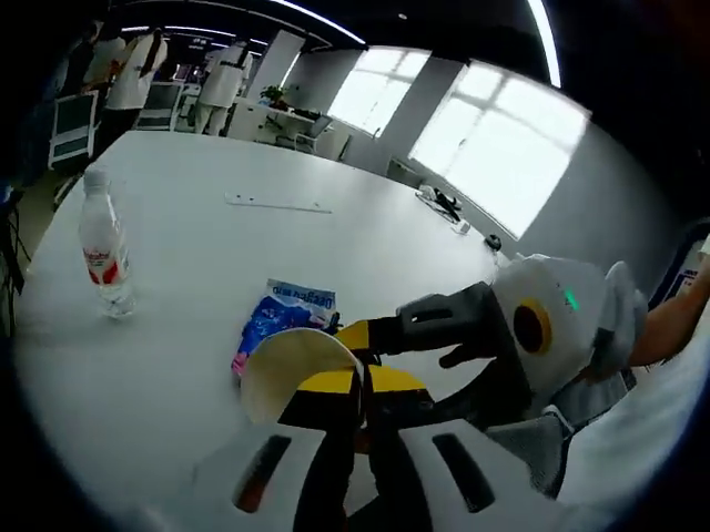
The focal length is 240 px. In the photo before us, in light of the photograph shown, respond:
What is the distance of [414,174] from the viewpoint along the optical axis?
8.068 ft

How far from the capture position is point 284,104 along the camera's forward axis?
2.78 metres

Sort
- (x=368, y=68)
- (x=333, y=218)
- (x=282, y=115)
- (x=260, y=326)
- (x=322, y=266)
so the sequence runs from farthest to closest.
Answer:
(x=368, y=68) > (x=282, y=115) > (x=333, y=218) > (x=322, y=266) > (x=260, y=326)

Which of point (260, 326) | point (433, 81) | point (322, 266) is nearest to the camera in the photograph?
point (260, 326)

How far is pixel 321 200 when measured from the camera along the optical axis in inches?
26.62

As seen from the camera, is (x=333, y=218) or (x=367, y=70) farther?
(x=367, y=70)

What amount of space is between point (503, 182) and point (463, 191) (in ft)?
1.63

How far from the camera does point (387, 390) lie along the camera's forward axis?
0.09m

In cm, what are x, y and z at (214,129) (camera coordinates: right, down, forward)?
(-165.1, -151.4, 190.9)

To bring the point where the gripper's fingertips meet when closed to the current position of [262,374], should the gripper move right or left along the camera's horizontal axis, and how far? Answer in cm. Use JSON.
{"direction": "left", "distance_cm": 5.5}

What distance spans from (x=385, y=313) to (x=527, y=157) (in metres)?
2.45

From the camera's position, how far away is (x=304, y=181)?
74.6cm

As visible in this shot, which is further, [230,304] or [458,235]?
[458,235]

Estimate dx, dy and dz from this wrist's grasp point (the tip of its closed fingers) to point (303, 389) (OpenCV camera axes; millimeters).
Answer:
(-23, 3, -36)

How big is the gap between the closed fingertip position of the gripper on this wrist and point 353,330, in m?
0.03

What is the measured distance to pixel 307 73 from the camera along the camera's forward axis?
4.32m

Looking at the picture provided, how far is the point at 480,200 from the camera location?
7.456 ft

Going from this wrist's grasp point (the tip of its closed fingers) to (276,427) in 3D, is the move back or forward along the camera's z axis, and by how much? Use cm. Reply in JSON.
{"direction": "back", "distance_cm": 6.4}

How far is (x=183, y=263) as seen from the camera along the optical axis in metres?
0.27

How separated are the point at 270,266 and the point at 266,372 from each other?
272 mm

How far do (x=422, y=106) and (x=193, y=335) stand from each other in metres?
3.40

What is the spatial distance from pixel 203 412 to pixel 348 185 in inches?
36.38

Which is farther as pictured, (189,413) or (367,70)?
(367,70)

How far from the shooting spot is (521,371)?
0.09 metres

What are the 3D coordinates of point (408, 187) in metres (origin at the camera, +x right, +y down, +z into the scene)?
(0.343, -0.564, 1.640)

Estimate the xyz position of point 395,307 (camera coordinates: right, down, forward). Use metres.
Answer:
(0.064, 0.083, 0.440)

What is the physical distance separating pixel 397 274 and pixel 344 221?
0.697 ft
